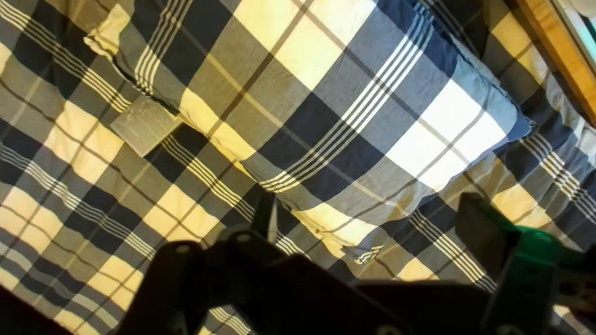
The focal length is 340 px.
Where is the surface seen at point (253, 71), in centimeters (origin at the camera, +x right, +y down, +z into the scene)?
(-7.1, -14.6, 51.1)

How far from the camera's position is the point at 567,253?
0.112 meters

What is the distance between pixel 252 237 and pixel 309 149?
17.30 inches

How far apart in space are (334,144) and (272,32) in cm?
18.9

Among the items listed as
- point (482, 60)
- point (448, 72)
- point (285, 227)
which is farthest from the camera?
point (285, 227)

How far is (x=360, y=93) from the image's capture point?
0.499 metres

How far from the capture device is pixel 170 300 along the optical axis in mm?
86

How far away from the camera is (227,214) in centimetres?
89.4

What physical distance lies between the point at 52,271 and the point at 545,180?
1356mm

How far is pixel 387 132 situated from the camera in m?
0.521

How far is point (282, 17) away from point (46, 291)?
1.152 meters

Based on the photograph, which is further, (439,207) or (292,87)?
(439,207)

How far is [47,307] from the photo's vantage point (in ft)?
3.626

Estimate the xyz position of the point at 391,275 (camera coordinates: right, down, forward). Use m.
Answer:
(0.244, 0.287, 0.916)

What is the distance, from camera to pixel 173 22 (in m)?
0.513

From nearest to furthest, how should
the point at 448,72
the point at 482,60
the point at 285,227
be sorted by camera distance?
the point at 448,72
the point at 482,60
the point at 285,227

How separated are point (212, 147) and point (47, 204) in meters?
0.506

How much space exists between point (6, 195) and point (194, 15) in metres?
0.830

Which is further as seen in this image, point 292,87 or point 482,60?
point 482,60

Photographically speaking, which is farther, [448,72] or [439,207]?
[439,207]

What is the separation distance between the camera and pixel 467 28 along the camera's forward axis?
67.4 cm

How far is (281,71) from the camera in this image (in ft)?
1.650

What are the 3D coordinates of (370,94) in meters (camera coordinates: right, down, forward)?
(0.102, -0.108, 0.499)
